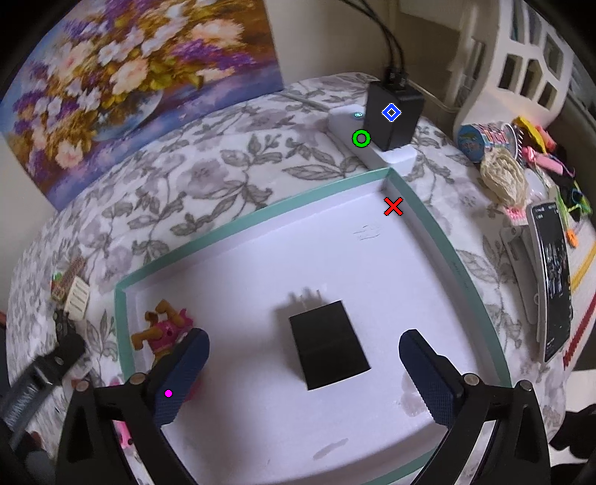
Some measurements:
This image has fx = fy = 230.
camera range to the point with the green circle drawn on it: 21 centimetres
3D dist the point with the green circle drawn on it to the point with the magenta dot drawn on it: 25 centimetres
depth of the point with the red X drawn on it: 20 centimetres
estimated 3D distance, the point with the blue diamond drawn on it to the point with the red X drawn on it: 9 centimetres
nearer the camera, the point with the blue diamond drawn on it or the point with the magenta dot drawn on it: the point with the magenta dot drawn on it
